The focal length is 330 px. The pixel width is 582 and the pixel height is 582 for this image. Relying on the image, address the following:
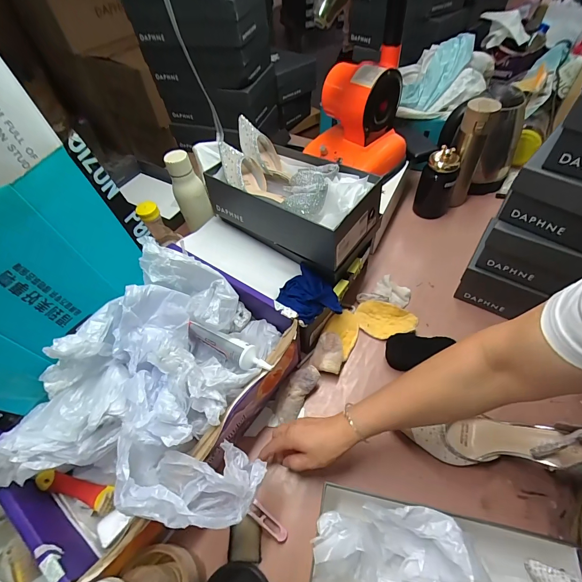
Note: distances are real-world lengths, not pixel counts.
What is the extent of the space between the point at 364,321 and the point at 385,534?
344 mm

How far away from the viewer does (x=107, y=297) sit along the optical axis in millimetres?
529

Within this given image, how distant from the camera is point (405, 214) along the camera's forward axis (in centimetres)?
86.0

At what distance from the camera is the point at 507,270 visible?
574 millimetres

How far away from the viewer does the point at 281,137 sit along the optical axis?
103.6cm

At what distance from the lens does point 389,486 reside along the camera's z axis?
1.645 feet

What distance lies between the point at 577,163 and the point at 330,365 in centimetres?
44.9

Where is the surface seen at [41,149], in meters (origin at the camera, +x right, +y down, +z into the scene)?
(-0.303, -0.172, 0.403)

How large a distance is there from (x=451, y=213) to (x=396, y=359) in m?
0.45

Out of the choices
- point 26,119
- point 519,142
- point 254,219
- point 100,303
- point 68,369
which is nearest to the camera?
point 26,119

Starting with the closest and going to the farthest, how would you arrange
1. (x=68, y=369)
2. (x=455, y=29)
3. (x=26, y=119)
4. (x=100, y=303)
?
1. (x=26, y=119)
2. (x=68, y=369)
3. (x=100, y=303)
4. (x=455, y=29)

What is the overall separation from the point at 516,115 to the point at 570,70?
1.002 ft

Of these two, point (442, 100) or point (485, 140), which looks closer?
point (485, 140)

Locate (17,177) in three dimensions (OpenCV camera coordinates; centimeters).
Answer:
(-32.4, -13.4, 39.3)

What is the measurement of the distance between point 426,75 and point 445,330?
0.68 m

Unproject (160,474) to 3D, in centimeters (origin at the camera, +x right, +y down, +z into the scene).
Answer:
(-15.2, 21.3, 38.6)

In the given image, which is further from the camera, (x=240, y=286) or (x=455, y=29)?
(x=455, y=29)

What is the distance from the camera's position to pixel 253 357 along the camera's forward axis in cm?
47.1

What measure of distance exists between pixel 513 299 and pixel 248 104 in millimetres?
815

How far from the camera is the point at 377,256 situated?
2.519 ft

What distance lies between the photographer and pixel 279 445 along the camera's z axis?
47.6cm

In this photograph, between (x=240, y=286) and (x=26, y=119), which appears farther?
(x=240, y=286)

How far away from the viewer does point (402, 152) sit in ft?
2.46
